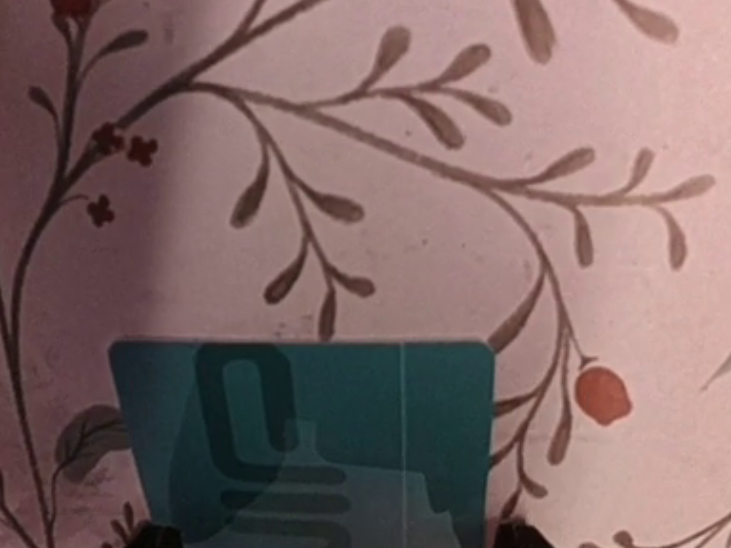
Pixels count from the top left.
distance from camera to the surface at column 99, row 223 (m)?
approximately 0.081 m

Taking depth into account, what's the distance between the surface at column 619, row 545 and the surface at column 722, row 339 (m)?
approximately 0.039 m

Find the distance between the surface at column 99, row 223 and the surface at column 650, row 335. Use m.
approximately 0.075 m

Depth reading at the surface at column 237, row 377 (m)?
approximately 0.088 m

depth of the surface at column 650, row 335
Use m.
approximately 0.082 m

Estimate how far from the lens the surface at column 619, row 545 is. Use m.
approximately 0.097 m

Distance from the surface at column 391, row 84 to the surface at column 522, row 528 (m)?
approximately 0.067 m

